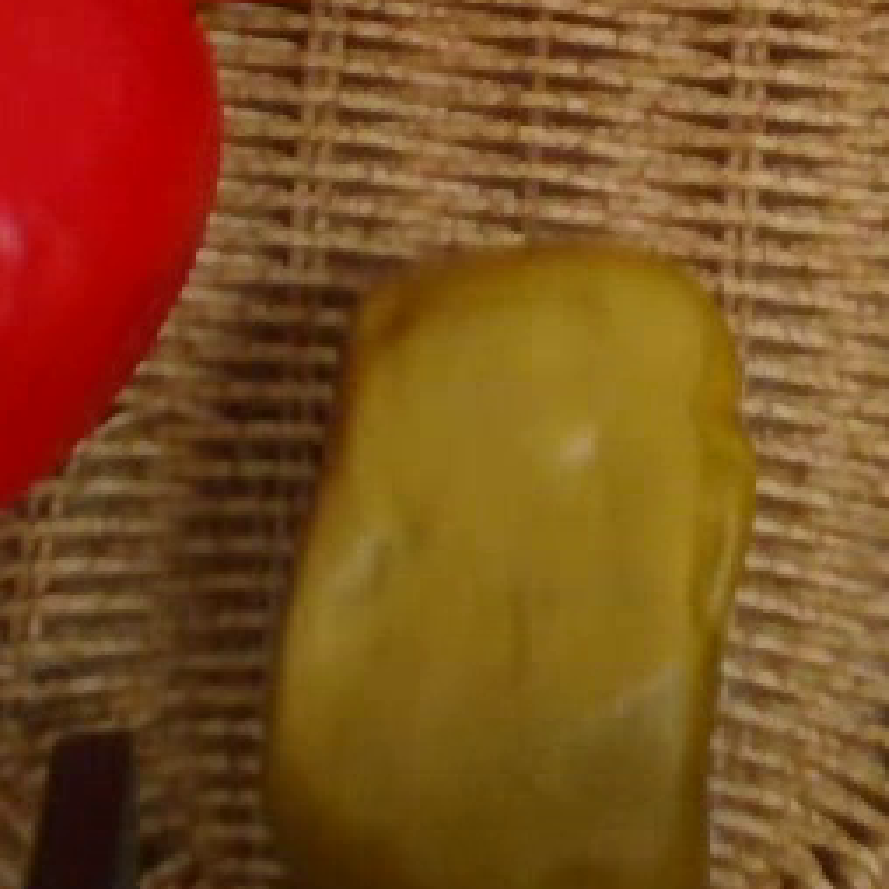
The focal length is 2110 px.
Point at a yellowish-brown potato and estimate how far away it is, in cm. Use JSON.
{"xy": [523, 624], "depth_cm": 23.4}
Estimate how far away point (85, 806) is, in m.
0.166
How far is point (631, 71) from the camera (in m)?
0.297
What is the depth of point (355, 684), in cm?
23.5
